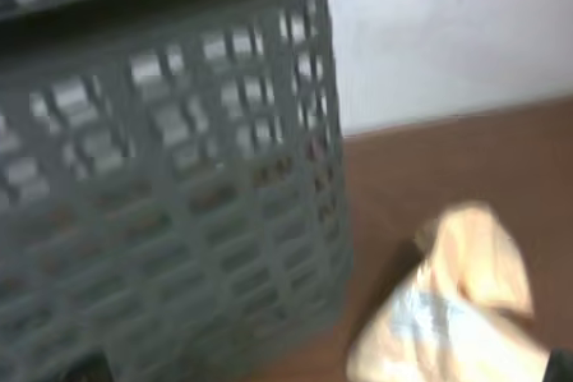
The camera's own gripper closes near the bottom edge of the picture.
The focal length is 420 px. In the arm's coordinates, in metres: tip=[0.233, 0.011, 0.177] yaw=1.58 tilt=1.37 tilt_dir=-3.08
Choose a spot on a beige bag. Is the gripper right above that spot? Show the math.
Beige bag: at (444, 355)
Going straight down, the gripper lands: below the picture
Gap right in the picture ≈ 0.039 m
Gap up in the picture ≈ 0.107 m
Picture right, in the arm's axes = (cos(yaw), sin(yaw)) = (cos(1.58), sin(1.58)) = (-0.009, 1.000)
Picture up, in the arm's axes = (-sin(yaw), cos(yaw)) = (-1.000, -0.009)
Move = gap right × picture right + gap up × picture up = 0.039 × (-0.009, 1.000) + 0.107 × (-1.000, -0.009) = (-0.107, 0.038) m
New position = tip + move = (0.233, 0.011) + (-0.107, 0.038) = (0.126, 0.049) m
Length of the move = √((-0.107)² + 0.038²) = 0.114 m
Lined up (within 0.02 m)? 0.114 ≥ 0.02, so no
